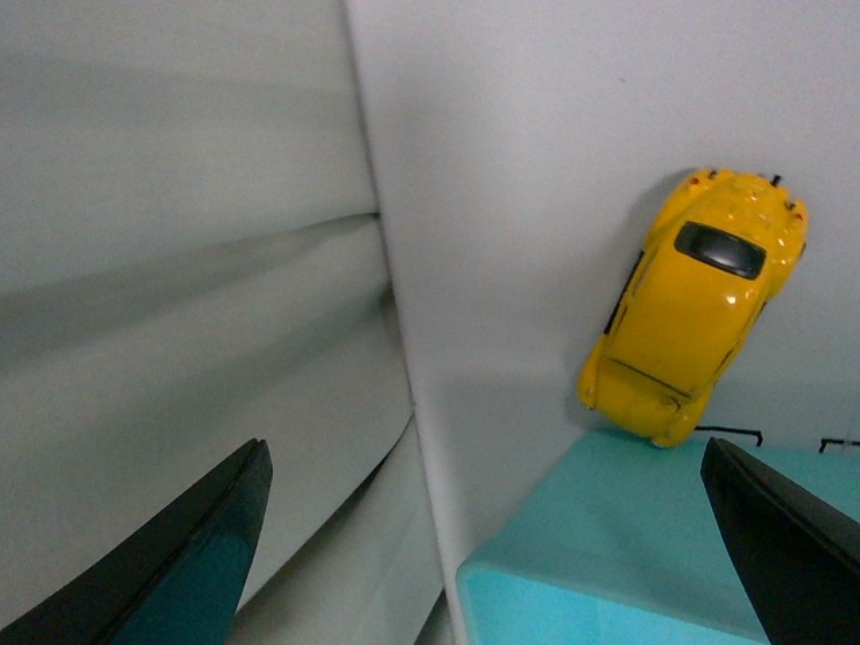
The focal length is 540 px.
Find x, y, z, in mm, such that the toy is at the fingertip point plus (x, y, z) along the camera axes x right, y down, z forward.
(83, -48, 66)
